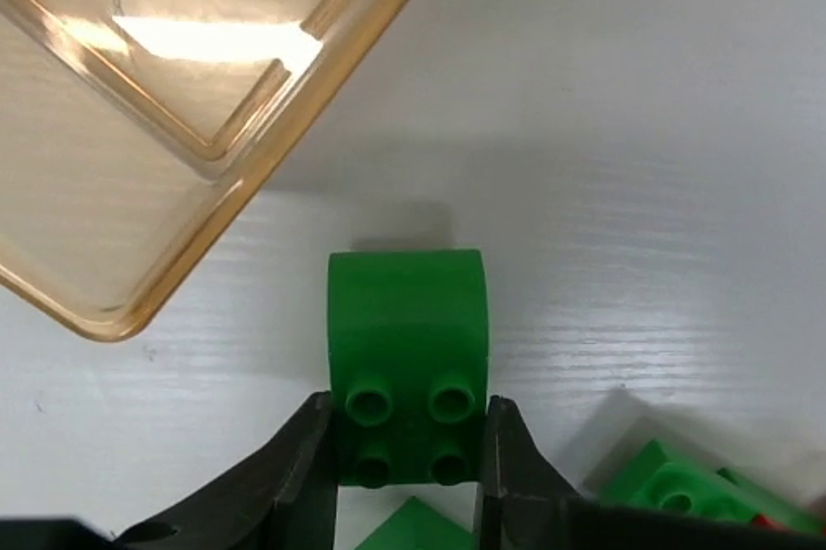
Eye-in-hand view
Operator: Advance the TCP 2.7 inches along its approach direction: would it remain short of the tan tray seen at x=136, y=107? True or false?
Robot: False.
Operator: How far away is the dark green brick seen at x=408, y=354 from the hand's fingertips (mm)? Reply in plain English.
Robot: Straight-line range from the fingertips to the dark green brick seen at x=408, y=354: 28 millimetres.
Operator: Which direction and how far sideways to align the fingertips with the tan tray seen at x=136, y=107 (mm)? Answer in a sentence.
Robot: Relative to the jaws, the side-to-side position of the tan tray seen at x=136, y=107 is 51 millimetres to the left.
